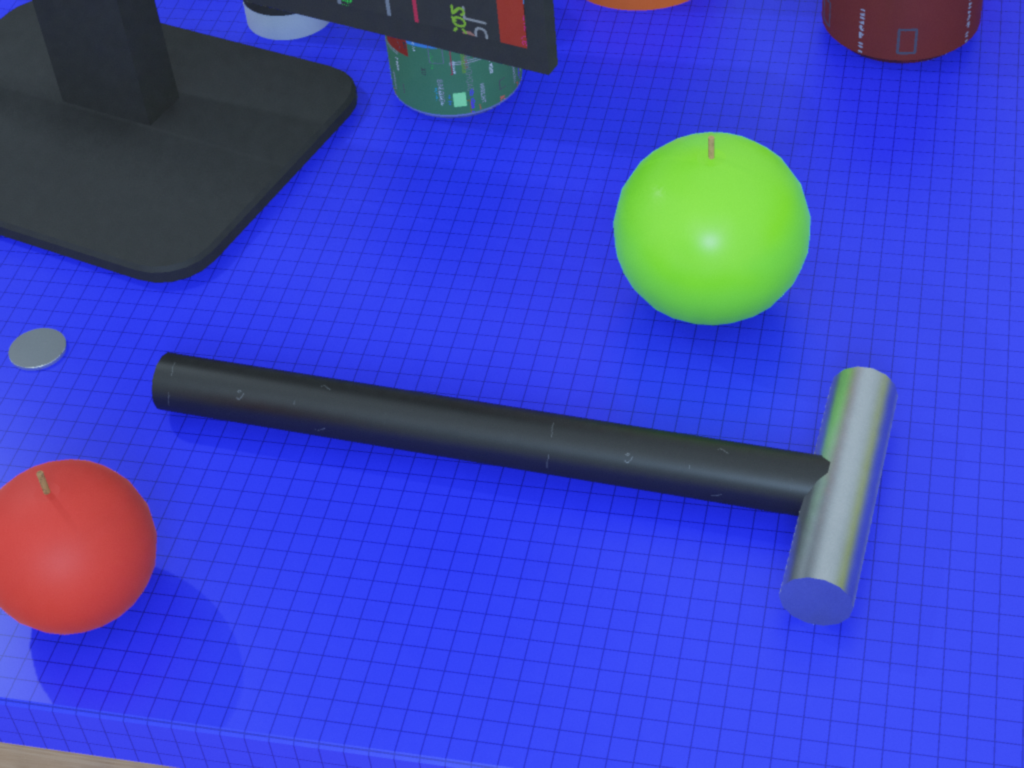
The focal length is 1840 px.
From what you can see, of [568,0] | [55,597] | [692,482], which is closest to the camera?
[55,597]

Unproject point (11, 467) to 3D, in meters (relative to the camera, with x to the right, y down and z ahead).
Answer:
(-0.208, 0.035, 0.763)

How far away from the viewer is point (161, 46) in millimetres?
899

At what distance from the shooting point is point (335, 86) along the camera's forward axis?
0.921 metres

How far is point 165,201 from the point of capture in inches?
34.08

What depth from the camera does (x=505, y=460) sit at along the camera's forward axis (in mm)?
726

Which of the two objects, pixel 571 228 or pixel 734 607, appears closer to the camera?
pixel 734 607

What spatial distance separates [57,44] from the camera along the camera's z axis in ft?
2.960

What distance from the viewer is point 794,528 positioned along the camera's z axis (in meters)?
0.706

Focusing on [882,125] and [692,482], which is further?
[882,125]

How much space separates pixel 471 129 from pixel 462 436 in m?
0.229

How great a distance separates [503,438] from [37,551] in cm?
18.3

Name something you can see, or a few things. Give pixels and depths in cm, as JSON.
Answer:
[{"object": "hammer", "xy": [595, 453], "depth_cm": 71.3}]

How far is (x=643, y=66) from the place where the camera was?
930mm

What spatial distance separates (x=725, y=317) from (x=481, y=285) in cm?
11.9

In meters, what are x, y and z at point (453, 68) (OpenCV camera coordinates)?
(-0.028, -0.152, 0.885)

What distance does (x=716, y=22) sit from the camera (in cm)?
95.2

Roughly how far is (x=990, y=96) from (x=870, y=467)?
27.5 cm
